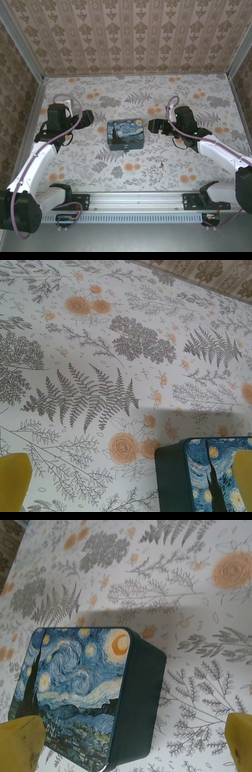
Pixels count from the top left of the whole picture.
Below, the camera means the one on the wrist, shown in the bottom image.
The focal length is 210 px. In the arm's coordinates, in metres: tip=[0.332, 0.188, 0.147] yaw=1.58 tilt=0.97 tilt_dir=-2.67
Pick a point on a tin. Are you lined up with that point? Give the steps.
Tin: pixel (84, 699)
Going straight down, the gripper lands at: (210, 725)
Gap right in the picture ≈ -0.094 m
Gap up in the picture ≈ 0.026 m
Picture right, in the arm's axes = (cos(yaw), sin(yaw)) = (cos(1.58), sin(1.58)) = (-0.009, 1.000)
Picture up, in the arm's axes = (-sin(yaw), cos(yaw)) = (-1.000, -0.009)
Move = gap right × picture right + gap up × picture up = -0.094 × (-0.009, 1.000) + 0.026 × (-1.000, -0.009) = (-0.025, -0.094) m
Goal = tip + move = (0.332, 0.188) + (-0.025, -0.094) = (0.307, 0.094) m
Distance to move = √((-0.025)² + (-0.094)²) = 0.097 m
Lined up (within 0.02 m)? 0.097 ≥ 0.02, so no
